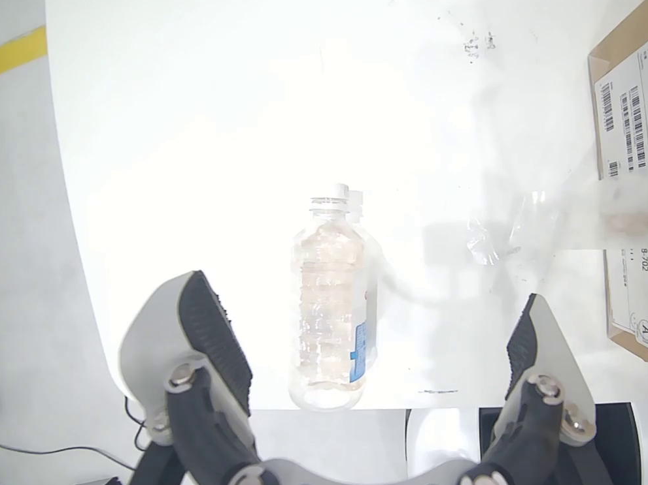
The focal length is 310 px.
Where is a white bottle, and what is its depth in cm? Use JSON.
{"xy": [329, 253], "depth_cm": 25.3}
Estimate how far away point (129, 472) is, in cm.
115.1
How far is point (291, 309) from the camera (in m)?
0.30
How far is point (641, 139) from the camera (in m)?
0.20
